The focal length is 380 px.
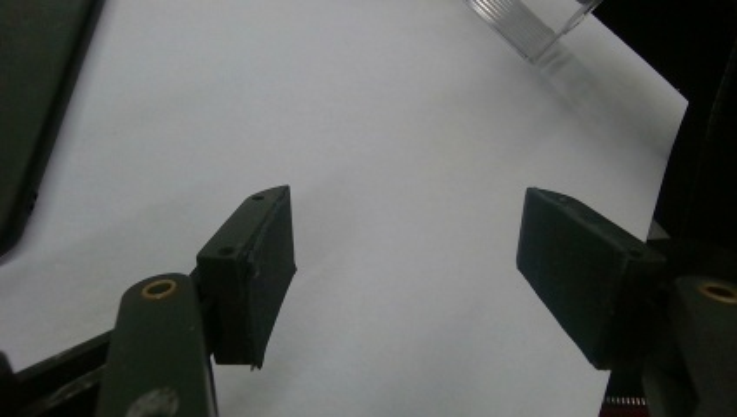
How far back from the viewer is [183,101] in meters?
0.179

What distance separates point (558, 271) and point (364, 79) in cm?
18.6

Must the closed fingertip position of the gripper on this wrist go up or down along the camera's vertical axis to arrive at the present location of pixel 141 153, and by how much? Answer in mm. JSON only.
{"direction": "up", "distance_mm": 25}

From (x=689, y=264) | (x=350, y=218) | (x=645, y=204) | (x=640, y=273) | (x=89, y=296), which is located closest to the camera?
(x=640, y=273)

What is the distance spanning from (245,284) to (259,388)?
8.4 cm

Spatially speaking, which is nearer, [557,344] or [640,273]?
[640,273]

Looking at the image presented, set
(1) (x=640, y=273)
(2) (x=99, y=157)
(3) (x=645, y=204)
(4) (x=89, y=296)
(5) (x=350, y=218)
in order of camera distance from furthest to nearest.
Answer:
(3) (x=645, y=204) > (5) (x=350, y=218) > (2) (x=99, y=157) > (4) (x=89, y=296) > (1) (x=640, y=273)

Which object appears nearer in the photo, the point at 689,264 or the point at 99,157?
the point at 99,157

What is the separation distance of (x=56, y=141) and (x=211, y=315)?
0.425 feet

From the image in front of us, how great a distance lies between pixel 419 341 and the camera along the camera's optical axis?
171mm

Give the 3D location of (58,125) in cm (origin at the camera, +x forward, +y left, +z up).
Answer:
(14.8, 12.3, 3.3)

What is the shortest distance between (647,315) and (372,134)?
170 mm

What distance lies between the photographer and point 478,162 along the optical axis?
0.249m

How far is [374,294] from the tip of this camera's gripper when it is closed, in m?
0.072

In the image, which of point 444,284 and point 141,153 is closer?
point 141,153

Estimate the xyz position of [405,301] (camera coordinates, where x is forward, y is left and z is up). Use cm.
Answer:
(17.8, -1.7, -4.4)

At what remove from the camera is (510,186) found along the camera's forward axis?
250 mm

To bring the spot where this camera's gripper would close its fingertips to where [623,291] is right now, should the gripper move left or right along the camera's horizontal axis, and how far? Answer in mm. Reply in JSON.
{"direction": "right", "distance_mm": 39}

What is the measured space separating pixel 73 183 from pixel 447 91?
22.6 centimetres

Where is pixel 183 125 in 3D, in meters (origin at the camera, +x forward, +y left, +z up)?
(0.173, 0.085, 0.038)

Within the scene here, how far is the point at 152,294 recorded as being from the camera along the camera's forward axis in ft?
0.223

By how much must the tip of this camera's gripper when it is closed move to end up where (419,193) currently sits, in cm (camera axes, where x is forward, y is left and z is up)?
(10.2, -1.9, 1.0)

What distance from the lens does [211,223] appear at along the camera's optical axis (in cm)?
15.7

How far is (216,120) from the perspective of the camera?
7.12 inches

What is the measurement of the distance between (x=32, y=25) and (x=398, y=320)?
0.648ft

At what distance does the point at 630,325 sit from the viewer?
2.90 inches

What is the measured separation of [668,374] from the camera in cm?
6.6
